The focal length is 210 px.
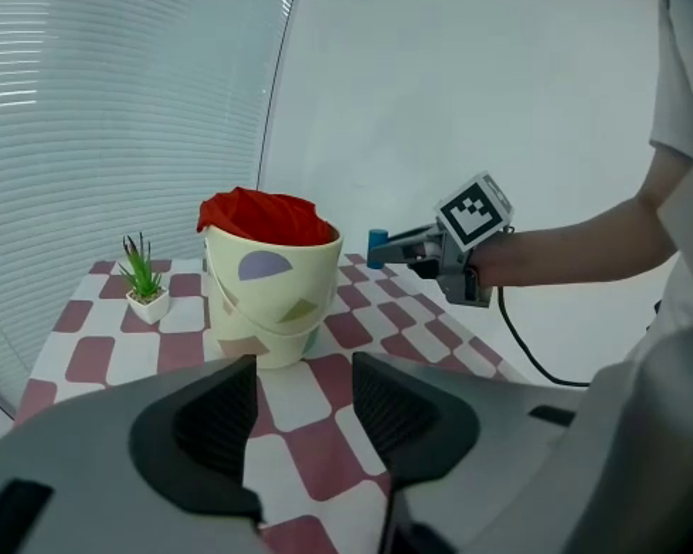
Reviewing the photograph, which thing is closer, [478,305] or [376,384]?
[376,384]

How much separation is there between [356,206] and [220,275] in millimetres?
805

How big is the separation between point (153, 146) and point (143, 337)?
492 mm

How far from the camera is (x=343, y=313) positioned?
0.439 metres

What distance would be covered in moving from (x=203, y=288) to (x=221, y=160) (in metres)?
0.469

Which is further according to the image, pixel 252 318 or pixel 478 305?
pixel 478 305

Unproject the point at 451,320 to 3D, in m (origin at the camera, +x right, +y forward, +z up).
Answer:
(0.263, 0.526, -0.112)

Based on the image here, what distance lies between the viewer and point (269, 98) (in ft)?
1.891

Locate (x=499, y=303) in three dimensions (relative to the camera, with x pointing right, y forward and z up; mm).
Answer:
(239, 311, -45)

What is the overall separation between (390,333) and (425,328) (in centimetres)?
10.0

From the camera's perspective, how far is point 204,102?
1.347 feet

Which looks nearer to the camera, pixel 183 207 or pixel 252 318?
pixel 252 318

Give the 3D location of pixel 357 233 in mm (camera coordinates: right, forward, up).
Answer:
(54, 965, 199)

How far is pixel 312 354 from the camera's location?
32.7cm

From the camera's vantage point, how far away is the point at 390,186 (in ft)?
2.729

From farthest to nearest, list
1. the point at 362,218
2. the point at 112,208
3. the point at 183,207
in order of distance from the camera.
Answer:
the point at 362,218
the point at 183,207
the point at 112,208

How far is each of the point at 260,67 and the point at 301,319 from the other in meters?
0.824

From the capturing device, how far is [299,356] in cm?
30.0

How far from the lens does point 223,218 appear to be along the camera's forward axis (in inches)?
7.41

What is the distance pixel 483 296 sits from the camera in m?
0.288

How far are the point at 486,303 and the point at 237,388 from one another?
0.311m

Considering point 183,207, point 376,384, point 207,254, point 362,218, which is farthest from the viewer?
point 362,218

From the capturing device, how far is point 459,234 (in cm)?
24.0
